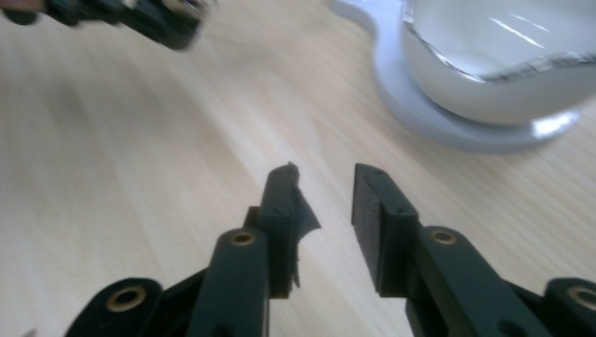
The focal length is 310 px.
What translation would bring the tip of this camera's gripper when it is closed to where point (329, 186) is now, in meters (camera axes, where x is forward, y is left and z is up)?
(0.103, -0.014, -0.006)

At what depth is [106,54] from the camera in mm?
301

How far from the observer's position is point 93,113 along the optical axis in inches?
10.33

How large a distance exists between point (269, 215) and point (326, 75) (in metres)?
0.219

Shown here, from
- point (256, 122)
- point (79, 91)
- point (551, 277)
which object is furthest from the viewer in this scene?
point (79, 91)

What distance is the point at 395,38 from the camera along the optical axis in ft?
0.874

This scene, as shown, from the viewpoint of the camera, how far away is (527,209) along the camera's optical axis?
0.653 feet

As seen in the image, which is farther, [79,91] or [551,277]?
[79,91]

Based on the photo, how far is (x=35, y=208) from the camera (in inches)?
8.57

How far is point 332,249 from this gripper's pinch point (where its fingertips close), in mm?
93

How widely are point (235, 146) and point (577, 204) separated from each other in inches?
9.37

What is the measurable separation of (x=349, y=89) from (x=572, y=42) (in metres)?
0.145

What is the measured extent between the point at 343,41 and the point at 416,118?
11.3 cm

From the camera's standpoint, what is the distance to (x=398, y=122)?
0.240m

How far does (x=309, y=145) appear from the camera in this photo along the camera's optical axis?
0.234 m

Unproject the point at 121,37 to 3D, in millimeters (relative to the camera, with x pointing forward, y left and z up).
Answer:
(313, 182, 136)

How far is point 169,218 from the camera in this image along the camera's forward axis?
209 mm

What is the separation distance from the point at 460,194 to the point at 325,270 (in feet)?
0.347

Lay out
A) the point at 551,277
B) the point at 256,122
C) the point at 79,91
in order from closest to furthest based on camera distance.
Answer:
the point at 551,277, the point at 256,122, the point at 79,91

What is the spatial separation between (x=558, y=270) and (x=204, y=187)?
23.0 cm

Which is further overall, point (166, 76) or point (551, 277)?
point (166, 76)

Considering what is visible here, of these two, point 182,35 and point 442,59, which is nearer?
point 442,59

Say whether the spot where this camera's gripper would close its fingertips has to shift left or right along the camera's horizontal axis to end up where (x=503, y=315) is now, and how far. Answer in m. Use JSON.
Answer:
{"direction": "right", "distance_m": 0.024}

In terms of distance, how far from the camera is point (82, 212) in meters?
0.215

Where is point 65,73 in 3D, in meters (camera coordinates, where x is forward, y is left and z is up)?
(0.290, 0.222, 0.091)

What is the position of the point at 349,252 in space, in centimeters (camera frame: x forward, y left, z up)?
(19.2, -3.3, -5.3)

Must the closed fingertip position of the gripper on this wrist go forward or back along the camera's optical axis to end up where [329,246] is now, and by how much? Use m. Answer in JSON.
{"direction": "forward", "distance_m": 0.082}
